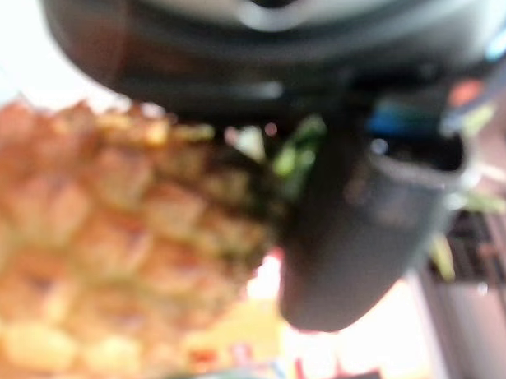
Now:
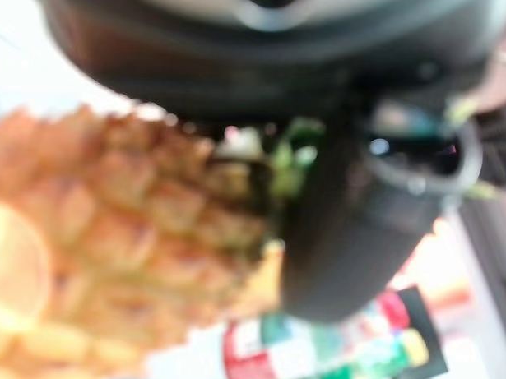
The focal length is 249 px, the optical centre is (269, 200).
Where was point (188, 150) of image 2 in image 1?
moved
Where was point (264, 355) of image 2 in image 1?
out of view
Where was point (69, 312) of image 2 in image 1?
moved
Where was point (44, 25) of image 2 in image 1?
on the gripper
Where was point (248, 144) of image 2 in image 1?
moved
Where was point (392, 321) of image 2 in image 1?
out of view
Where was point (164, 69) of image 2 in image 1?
on the gripper
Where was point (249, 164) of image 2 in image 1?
moved
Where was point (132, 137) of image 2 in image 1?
moved
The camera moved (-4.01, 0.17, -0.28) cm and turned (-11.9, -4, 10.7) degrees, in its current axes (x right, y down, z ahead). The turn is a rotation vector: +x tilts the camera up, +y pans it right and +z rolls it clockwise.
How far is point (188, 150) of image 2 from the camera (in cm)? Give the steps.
In image 1: it moved, so can't triangulate
Depth ≈ 7.5 cm
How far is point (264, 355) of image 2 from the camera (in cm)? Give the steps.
In image 1: out of view, so can't triangulate
Depth ≈ 23.6 cm
